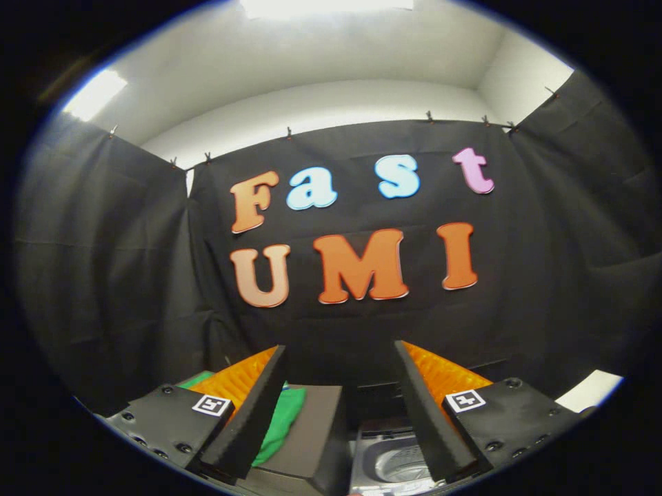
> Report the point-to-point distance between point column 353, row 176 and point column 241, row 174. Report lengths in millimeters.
686 mm
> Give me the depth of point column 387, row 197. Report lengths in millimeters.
1004 mm
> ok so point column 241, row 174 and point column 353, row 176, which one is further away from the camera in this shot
point column 241, row 174
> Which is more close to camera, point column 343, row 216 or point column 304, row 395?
point column 304, row 395
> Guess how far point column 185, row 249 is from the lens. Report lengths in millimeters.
1103 mm
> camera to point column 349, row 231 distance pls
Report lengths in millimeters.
1001 mm
